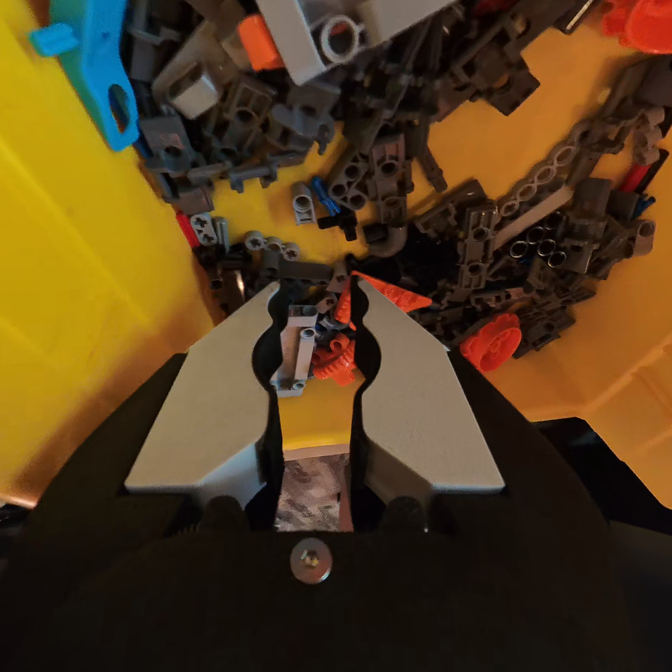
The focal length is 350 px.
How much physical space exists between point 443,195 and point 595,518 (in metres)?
0.12

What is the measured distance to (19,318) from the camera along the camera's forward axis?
0.223 ft

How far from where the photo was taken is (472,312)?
0.19 m

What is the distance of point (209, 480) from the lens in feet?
0.21

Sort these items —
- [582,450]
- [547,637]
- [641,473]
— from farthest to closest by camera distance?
[582,450], [641,473], [547,637]

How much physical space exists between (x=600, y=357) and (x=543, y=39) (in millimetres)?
151

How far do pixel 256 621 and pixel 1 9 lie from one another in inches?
4.51

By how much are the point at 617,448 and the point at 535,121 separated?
0.17m

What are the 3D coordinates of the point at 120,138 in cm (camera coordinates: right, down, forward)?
(-5.9, -5.5, 9.1)

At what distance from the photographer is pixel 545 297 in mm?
169

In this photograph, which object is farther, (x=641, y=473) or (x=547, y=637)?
(x=641, y=473)

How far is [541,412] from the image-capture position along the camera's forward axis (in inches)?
8.14

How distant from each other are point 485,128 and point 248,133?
0.08 metres

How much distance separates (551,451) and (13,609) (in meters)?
0.09

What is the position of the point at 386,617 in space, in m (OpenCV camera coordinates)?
(0.006, 0.035, 0.048)

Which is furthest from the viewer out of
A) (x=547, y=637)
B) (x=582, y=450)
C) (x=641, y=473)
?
(x=582, y=450)

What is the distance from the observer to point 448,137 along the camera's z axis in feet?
0.39

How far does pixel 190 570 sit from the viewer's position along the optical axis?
5.1 cm

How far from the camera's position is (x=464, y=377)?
0.09m

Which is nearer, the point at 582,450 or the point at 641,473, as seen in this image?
the point at 641,473

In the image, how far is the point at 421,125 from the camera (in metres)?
0.10

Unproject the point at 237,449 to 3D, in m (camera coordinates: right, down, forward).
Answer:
(-0.020, 0.022, 0.070)
